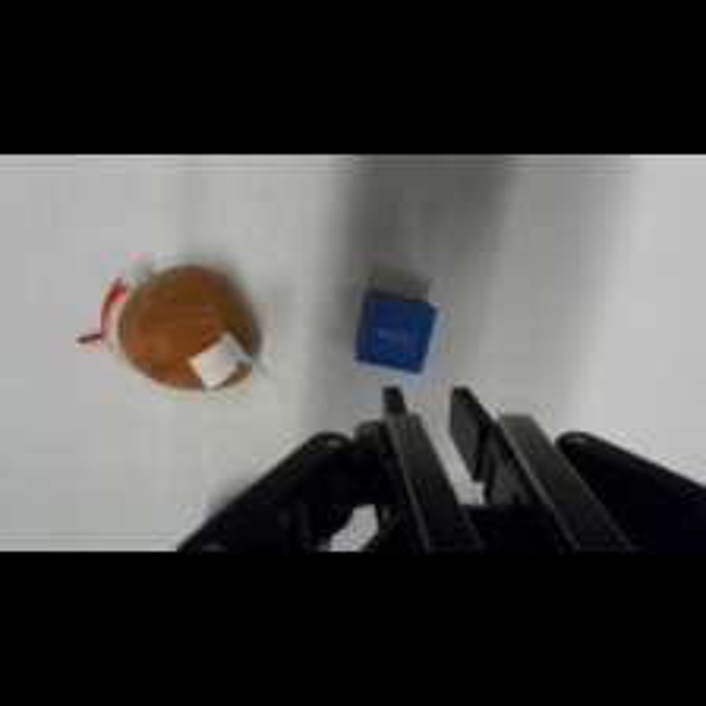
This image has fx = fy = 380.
breadth of the blue cube at (395, 329) = 5.2cm
the ball at (181, 326) depth estimate = 27.4cm
estimated depth of the blue cube at (395, 329) = 29.9cm
